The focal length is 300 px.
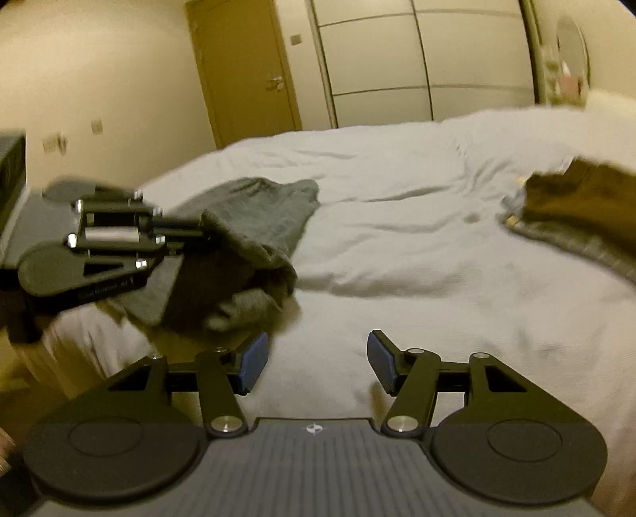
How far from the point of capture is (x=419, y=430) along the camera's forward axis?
5.2cm

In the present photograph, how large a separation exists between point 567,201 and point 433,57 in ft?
7.025

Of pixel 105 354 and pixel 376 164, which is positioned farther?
pixel 376 164

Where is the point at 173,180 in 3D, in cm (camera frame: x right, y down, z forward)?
(-51.8, -31.9, 91.9)

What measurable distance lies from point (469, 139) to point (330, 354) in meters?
0.723

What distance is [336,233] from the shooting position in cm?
33.7

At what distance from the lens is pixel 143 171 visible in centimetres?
184.2

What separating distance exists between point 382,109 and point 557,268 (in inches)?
86.29

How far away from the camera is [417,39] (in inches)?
61.97

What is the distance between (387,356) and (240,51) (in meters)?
2.691

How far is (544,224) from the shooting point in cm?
23.1

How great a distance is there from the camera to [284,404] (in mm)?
165

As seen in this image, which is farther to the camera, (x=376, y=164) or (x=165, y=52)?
(x=165, y=52)

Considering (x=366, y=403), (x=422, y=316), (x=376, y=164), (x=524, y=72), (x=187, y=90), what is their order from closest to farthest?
(x=366, y=403) → (x=422, y=316) → (x=376, y=164) → (x=524, y=72) → (x=187, y=90)

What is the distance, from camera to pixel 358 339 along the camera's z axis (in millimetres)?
197

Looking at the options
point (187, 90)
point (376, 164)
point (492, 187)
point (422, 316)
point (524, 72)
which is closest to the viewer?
point (422, 316)

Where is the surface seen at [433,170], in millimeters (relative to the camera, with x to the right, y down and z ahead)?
(232, -203, 541)

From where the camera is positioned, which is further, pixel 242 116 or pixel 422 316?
pixel 242 116

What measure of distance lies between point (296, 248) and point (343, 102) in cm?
217.0

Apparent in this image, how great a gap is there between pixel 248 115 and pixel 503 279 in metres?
2.558

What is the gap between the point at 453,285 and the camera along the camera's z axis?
0.708ft

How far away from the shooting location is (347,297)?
0.239 meters

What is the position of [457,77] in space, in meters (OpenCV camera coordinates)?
(1.032, -1.435, 1.651)
